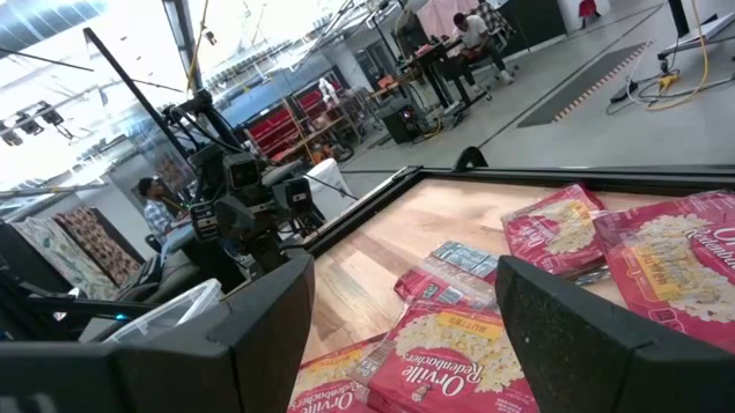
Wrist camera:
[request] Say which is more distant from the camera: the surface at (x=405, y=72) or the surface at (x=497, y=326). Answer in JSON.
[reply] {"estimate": "surface at (x=405, y=72)"}
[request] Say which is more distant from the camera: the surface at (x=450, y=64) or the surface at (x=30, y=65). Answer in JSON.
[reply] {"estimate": "surface at (x=450, y=64)"}
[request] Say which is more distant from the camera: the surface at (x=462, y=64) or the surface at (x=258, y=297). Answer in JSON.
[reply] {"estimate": "surface at (x=462, y=64)"}
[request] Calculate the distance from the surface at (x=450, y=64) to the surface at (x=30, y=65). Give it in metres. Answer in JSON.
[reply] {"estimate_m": 4.10}
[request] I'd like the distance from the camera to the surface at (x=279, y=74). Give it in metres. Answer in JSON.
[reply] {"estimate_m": 4.80}
